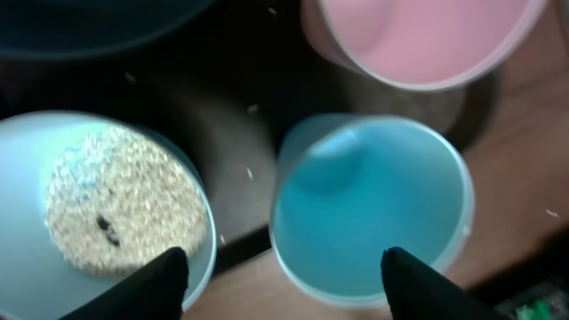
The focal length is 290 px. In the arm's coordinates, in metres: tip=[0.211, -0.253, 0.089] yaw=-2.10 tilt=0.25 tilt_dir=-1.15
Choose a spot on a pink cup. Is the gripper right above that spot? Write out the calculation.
Pink cup: at (436, 57)
Spot straight below the gripper: (264, 176)
Offset right in the picture ≈ 0.053 m
Offset up in the picture ≈ 0.067 m
Picture right, in the arm's axes = (cos(yaw), sin(yaw)) = (cos(-2.10), sin(-2.10)) = (-0.505, -0.863)
Picture up, in the arm's axes = (-sin(yaw), cos(yaw)) = (0.863, -0.505)
Move = offset right · picture right + offset up · picture up = 0.053 · (-0.505, -0.863) + 0.067 · (0.863, -0.505) = (0.031, -0.080) m
New position = tip + move = (0.211, -0.253) + (0.031, -0.080) = (0.242, -0.333) m
Length of the move = √(0.031² + (-0.080)²) = 0.086 m
Lined up (within 0.02 m)? 0.086 ≥ 0.02, so no
